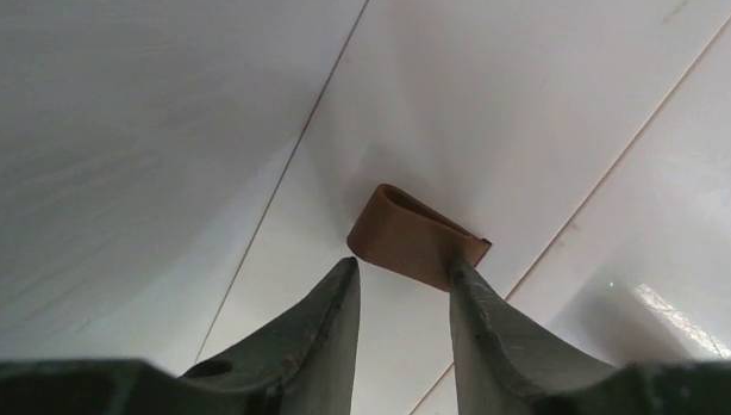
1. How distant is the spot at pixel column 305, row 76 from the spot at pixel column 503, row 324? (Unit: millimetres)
77 millimetres
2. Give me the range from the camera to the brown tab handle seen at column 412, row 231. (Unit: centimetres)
14.2 centimetres
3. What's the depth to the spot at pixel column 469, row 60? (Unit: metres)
0.130 metres
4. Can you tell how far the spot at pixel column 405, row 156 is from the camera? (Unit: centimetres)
14.4 centimetres
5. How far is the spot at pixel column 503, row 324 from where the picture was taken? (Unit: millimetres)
93 millimetres
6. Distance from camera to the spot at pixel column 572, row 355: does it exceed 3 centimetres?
Yes
